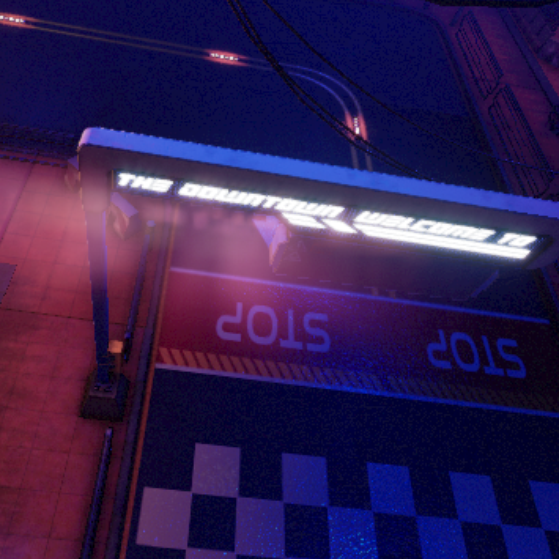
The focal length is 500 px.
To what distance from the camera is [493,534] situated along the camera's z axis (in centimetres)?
1144

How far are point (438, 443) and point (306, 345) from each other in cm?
350

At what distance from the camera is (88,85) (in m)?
15.6

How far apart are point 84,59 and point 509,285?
1544 cm

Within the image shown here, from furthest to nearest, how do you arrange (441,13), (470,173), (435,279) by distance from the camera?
(441,13) > (470,173) > (435,279)

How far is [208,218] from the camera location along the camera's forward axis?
1388 cm

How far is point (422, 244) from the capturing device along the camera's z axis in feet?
19.5

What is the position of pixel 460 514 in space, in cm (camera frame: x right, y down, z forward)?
(359, 467, 1147)

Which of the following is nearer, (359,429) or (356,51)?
(359,429)

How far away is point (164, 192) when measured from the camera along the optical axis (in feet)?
16.8

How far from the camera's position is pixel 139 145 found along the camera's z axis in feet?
15.2

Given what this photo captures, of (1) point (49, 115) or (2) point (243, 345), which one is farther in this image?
(1) point (49, 115)

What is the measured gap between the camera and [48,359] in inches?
414

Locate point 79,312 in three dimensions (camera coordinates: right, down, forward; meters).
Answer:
(-4.60, 0.72, 11.25)

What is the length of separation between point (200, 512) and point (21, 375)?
451 cm

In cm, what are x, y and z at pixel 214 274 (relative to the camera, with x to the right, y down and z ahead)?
(-171, -18, 1295)

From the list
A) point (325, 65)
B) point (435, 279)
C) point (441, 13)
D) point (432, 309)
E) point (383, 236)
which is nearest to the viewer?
point (383, 236)

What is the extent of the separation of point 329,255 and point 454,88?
1758 centimetres

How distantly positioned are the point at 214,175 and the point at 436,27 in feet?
74.5

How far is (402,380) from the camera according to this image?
12.8 metres

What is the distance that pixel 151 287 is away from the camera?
12.1 m

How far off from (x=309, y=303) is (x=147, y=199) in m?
5.19

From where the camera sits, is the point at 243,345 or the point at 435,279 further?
the point at 243,345
